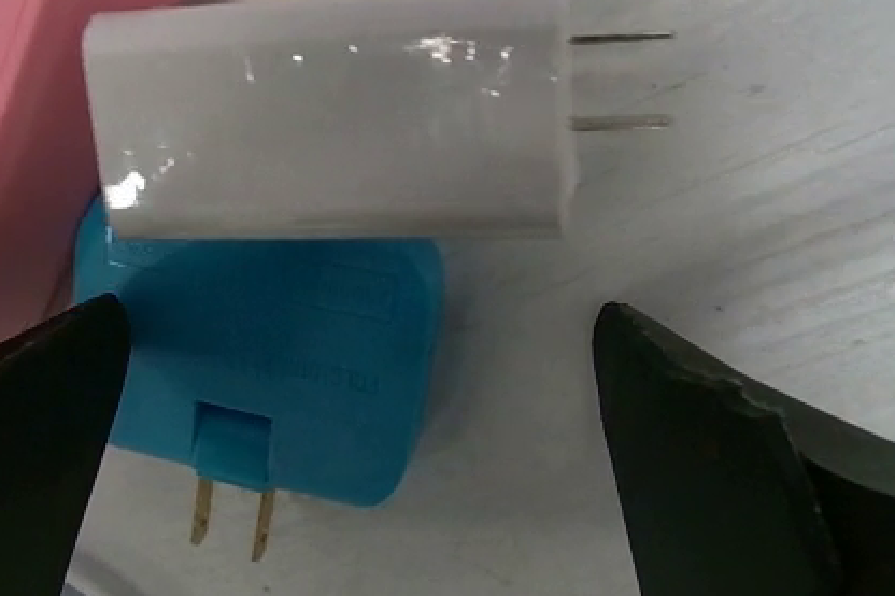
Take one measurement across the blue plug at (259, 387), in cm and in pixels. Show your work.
True size: about 5.5 cm
Edge pixels: (127, 372), (424, 407)
Apparent size = sqrt((424 - 127)^2 + (407 - 372)^2) = 299 px
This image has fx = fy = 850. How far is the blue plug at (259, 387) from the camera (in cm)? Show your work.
Distance = focal length * true size / apparent size = 850 * 5.5 / 299 = 15.6 cm
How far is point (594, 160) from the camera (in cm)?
14.4
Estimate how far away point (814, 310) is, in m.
0.143
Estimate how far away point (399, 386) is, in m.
0.144
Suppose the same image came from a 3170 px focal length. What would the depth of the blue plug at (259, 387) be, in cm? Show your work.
Distance = focal length * true size / apparent size = 3170 * 5.5 / 299 = 58.3 cm
